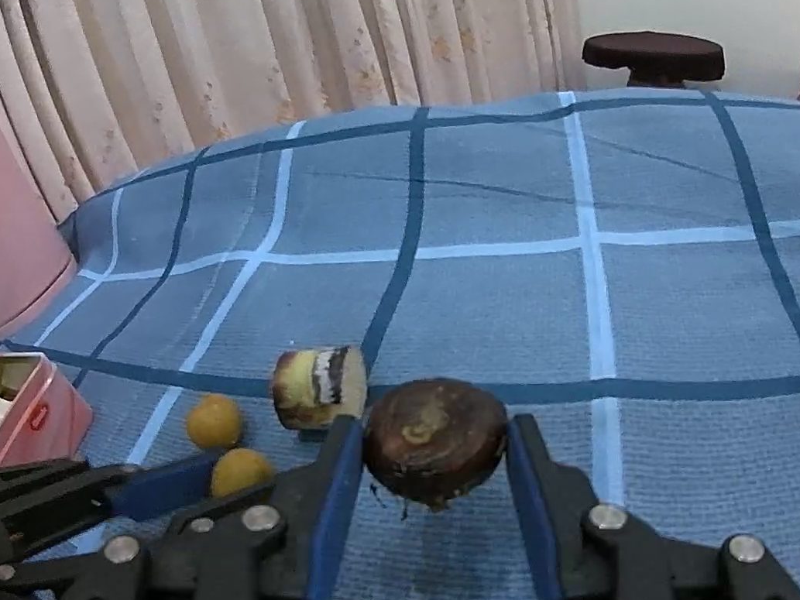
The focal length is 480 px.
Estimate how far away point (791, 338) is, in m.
0.168
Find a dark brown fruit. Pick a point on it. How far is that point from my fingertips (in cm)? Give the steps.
Where the fingertips would meet: at (434, 440), depth ≈ 12.9 cm
Dark brown fruit: at (434, 437), depth ≈ 11.4 cm
Forward = object depth − fingertip depth = 11.4 − 12.9 = -1.5 cm
Right of the fingertips ≈ 0.0 cm
Down from the fingertips ≈ -0.5 cm
Total distance = √(forward² + right² + down²) = √((-1.5)² + 0.0² + (-0.5)²) = 1.6 cm
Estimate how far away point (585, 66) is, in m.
2.133
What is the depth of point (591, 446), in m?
0.153
